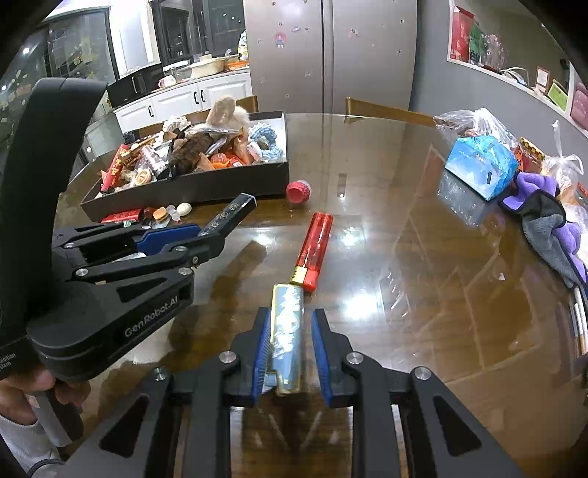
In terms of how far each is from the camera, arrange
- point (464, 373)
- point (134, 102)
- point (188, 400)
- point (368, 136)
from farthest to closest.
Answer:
point (134, 102)
point (368, 136)
point (464, 373)
point (188, 400)

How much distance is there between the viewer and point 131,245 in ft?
0.430

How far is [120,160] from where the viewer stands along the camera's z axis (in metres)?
0.231

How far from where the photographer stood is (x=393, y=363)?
13.5 centimetres

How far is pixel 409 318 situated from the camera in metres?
0.154

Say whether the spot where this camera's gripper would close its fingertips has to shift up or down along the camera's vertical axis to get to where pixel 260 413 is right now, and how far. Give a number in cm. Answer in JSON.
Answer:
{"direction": "down", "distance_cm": 6.8}

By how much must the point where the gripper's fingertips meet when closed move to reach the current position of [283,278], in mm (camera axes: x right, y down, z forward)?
(-6, -16, 56)

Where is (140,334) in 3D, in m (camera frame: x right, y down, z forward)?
(-0.064, 0.034, 0.076)

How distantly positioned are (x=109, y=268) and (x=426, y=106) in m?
1.388

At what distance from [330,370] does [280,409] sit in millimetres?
79

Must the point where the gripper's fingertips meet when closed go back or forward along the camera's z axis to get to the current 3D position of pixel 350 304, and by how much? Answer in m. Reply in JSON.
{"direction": "forward", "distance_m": 0.038}

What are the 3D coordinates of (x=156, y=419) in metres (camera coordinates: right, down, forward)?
(-0.039, 0.048, 0.043)

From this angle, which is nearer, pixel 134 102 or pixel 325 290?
pixel 325 290

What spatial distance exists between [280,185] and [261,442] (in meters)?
0.233

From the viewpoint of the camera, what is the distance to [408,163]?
0.977 feet

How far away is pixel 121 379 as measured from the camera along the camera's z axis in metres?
0.128

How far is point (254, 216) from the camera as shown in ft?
0.767

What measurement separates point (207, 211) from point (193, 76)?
1789mm

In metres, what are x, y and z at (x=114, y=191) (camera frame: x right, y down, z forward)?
(-0.244, -0.087, 0.234)

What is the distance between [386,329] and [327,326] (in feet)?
0.256

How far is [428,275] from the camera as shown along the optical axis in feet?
0.578

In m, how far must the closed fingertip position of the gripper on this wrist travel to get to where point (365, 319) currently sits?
0.064

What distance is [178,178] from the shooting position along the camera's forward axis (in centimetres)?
21.5

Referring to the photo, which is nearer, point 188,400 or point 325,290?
point 188,400

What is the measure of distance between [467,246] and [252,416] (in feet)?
0.857

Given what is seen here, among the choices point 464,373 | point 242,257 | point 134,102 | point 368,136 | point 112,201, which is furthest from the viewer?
point 134,102

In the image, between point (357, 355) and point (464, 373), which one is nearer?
point (357, 355)
